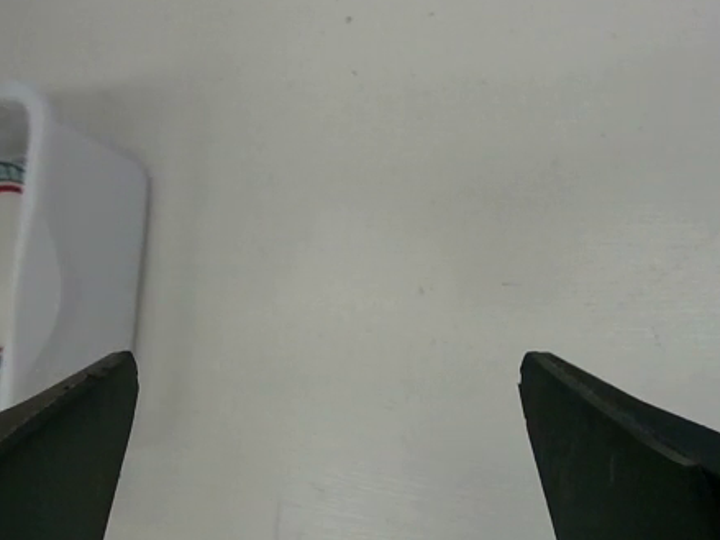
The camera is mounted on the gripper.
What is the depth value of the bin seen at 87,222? approximately 50 cm
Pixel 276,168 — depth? approximately 53 cm
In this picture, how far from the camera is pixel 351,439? approximately 47 cm
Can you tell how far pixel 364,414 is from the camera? approximately 47 cm
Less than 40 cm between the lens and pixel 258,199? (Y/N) N
